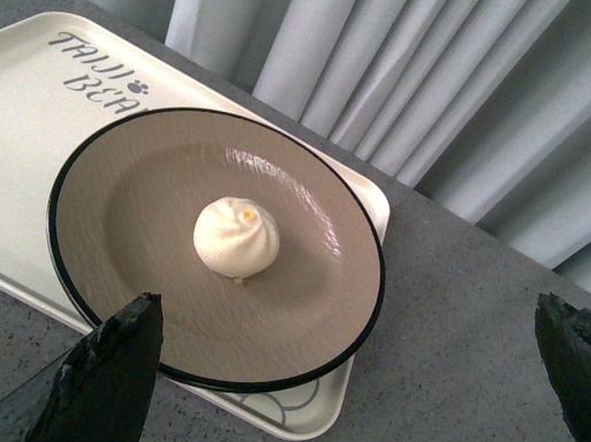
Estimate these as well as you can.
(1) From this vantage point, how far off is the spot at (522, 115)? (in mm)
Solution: About 440 millimeters.
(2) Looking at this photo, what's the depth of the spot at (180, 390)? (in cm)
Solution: About 27.9 centimeters.
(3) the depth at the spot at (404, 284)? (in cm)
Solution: About 41.9 centimeters.
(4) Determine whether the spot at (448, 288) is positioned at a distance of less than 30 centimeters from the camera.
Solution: No.
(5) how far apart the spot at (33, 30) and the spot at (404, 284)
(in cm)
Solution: About 42.4 centimeters.
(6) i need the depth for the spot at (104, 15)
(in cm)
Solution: About 49.7 centimeters.
